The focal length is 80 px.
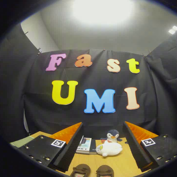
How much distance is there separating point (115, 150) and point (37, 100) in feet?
3.52

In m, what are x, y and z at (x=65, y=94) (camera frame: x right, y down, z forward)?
(-0.285, 0.083, 0.943)

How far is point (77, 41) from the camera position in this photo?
83.44 inches

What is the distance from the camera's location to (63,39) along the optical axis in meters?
2.05

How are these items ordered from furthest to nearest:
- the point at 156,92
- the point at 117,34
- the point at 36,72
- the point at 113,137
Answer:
the point at 117,34 → the point at 36,72 → the point at 156,92 → the point at 113,137

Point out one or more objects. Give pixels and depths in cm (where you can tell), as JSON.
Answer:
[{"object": "plush penguin", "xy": [112, 135], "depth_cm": 51.4}, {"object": "wooden table", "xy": [125, 162]}]

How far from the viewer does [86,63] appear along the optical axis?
1.05m

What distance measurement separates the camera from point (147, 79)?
846mm

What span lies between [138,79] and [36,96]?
1.40 m

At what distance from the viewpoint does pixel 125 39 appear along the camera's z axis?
1701mm

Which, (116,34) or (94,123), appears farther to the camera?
(116,34)

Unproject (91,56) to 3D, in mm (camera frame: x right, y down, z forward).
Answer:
(24, -527, 1086)

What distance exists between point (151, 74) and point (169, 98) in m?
0.48

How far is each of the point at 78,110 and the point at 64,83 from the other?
1.372 ft

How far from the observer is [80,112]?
2.870 feet

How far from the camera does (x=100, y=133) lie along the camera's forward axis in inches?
30.49

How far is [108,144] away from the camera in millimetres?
443

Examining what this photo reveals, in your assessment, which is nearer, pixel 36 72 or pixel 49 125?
pixel 49 125
